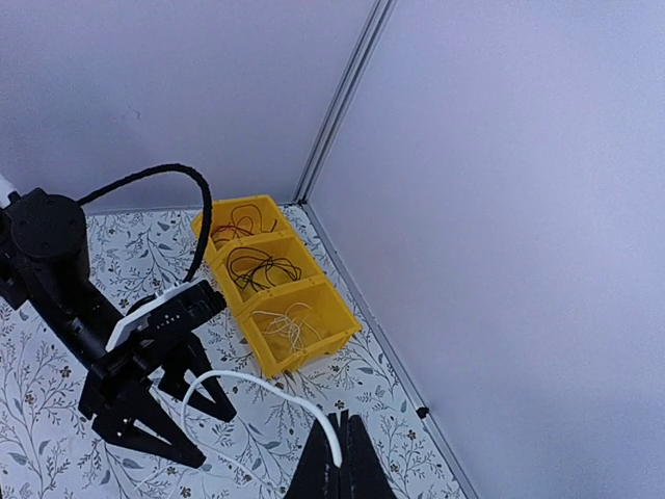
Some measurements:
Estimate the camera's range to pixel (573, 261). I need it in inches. Pixel (573, 261) sits about 15.6 inches away.
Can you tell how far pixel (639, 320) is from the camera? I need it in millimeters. Around 316 millimeters.
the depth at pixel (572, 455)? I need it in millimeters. Its depth is about 378 millimeters.
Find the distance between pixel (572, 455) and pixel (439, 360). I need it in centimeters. Straight line: 29.7 centimeters.
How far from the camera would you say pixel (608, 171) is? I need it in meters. I'd estimate 0.343 meters.
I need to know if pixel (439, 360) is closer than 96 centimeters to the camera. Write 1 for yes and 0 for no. 1
